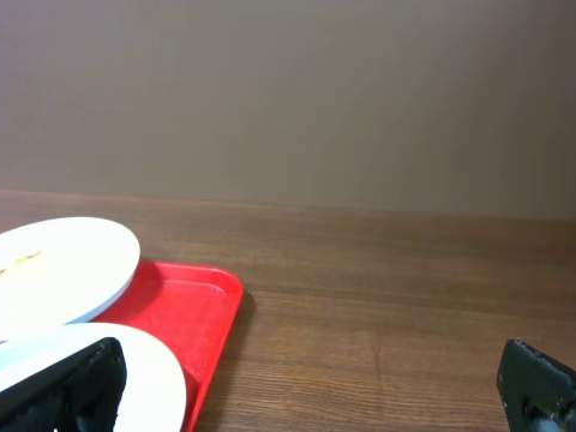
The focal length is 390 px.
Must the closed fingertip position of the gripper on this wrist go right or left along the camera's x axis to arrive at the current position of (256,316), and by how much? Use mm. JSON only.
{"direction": "left", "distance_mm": 36}

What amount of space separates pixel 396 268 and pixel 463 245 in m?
0.126

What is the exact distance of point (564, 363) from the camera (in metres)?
0.333

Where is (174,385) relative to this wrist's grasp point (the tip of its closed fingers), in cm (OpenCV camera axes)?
(-8.7, 8.8, 19.2)

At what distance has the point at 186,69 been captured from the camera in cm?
55.7

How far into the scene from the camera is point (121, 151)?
2.033 feet

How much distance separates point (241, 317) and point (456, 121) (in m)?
0.413

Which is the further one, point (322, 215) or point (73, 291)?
point (322, 215)

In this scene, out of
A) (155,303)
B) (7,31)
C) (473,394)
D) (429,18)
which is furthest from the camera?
(7,31)

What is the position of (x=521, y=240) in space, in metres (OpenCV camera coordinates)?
(0.340, 0.036, 0.544)

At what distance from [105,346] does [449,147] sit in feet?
1.886

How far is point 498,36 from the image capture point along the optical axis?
50.0cm

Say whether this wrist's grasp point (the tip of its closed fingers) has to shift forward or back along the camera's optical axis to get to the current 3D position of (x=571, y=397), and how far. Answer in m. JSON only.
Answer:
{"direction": "back", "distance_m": 0.028}

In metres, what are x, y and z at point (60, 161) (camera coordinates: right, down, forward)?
(-0.359, -0.087, 0.636)

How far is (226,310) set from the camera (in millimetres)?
389

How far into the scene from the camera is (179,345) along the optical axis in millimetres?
345

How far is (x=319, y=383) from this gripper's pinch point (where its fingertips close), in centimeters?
24.1

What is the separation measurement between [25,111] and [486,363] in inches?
27.25

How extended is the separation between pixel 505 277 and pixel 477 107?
24.8 cm

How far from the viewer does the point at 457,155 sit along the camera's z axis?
575mm

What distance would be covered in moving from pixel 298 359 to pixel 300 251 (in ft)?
0.599

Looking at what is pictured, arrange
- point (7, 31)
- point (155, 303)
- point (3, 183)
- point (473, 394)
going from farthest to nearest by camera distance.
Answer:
point (3, 183) > point (7, 31) > point (155, 303) > point (473, 394)

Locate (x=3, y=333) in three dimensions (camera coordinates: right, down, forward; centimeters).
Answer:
(-24.3, 10.0, 34.6)

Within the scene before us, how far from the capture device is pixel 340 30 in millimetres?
516

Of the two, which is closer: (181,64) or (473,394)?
(473,394)

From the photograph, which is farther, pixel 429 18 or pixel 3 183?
pixel 3 183

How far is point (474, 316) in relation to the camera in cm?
39.0
